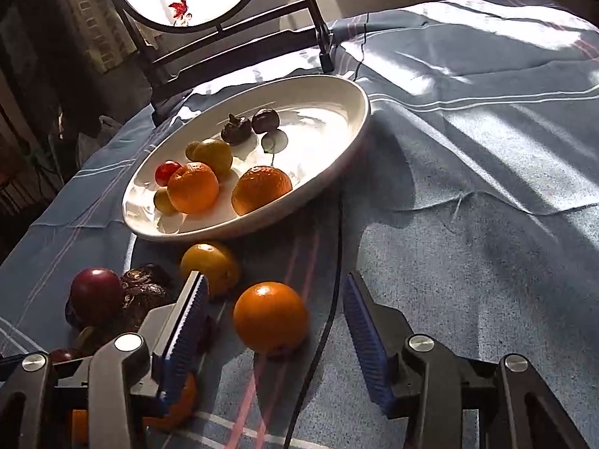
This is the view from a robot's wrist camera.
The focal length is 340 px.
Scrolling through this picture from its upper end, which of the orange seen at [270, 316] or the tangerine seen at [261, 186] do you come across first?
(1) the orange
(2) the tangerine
(2)
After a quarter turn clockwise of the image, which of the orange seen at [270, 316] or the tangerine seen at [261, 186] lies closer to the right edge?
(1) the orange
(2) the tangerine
(2)
